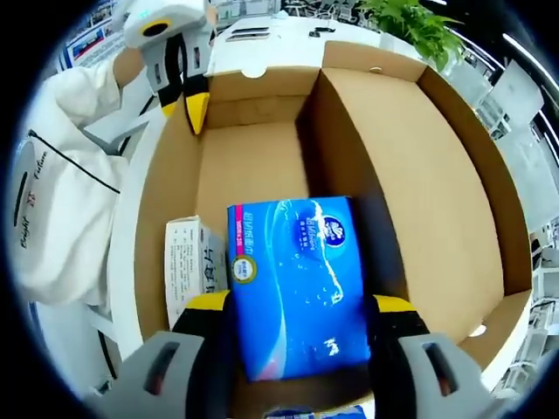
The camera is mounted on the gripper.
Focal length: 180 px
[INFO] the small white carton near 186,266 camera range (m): 0.096
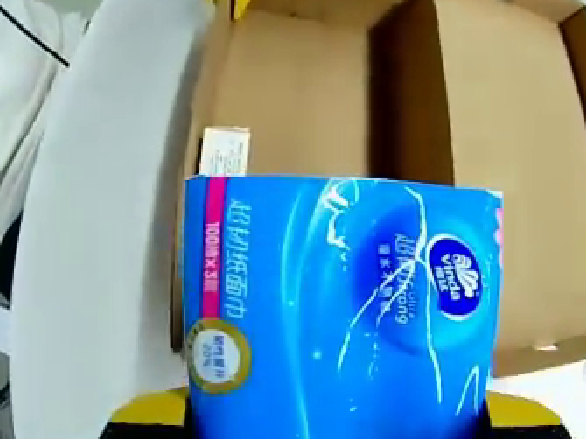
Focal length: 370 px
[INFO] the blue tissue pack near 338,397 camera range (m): 0.076
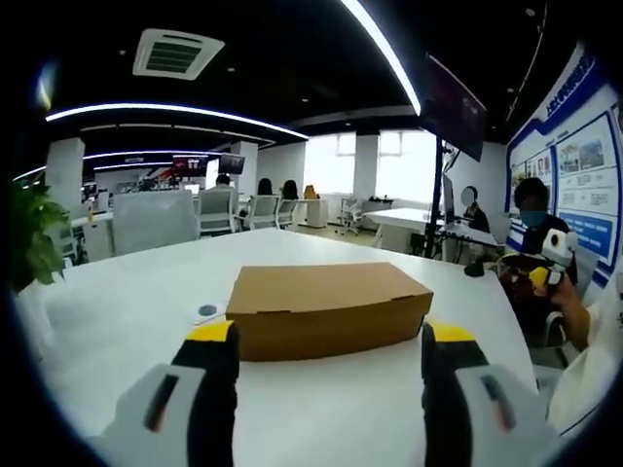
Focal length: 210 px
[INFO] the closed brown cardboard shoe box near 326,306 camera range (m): 0.246
